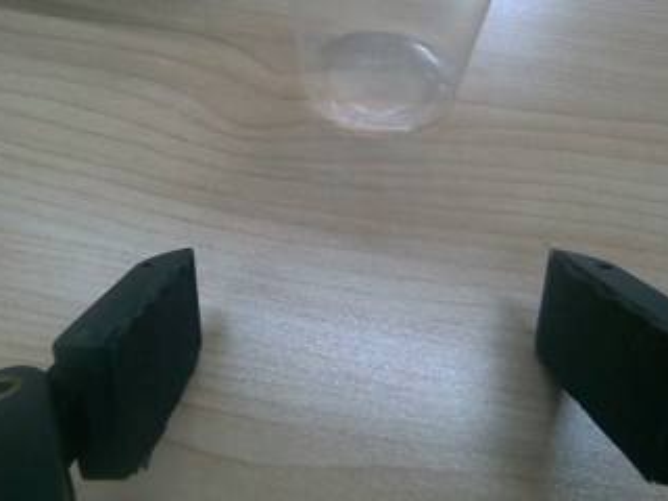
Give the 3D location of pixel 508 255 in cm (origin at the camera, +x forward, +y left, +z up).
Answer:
(11.6, -4.4, -0.1)

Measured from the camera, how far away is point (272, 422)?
0.10 meters

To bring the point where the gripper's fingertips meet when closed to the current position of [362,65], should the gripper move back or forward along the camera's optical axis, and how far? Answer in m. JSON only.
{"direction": "forward", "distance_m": 0.022}

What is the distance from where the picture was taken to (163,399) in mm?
74

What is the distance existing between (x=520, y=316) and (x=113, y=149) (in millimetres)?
120

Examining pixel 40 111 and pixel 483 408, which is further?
pixel 40 111

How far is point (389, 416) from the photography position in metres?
0.10

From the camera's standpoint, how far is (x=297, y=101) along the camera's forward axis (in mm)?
142

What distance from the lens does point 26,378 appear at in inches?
2.36

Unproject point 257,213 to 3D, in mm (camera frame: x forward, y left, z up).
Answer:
(121, 20, 10)

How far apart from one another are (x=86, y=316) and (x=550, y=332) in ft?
0.27

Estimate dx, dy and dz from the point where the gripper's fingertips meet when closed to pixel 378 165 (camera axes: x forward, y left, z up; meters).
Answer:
(0.017, -0.005, 0.030)

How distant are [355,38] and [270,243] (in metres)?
0.06

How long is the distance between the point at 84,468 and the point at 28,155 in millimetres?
104

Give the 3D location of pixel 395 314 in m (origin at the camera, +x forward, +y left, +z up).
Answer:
(0.108, -0.015, -0.015)

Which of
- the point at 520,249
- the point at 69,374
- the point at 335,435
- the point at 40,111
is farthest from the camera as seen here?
the point at 40,111

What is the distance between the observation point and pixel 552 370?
0.319 ft

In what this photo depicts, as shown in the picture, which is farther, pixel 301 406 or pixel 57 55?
pixel 57 55

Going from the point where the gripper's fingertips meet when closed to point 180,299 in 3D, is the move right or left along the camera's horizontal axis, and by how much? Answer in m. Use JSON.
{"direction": "left", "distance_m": 0.035}

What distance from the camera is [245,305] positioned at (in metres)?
0.11

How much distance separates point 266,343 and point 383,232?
4.1cm

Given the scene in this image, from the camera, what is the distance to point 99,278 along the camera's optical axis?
4.41 inches

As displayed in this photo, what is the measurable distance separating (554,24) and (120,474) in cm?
18.3

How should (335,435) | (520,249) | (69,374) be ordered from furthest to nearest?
(520,249) → (335,435) → (69,374)

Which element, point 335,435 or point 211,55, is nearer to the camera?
point 335,435

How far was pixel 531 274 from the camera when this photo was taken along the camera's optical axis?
113 mm

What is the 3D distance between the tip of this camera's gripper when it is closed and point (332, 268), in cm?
0.8
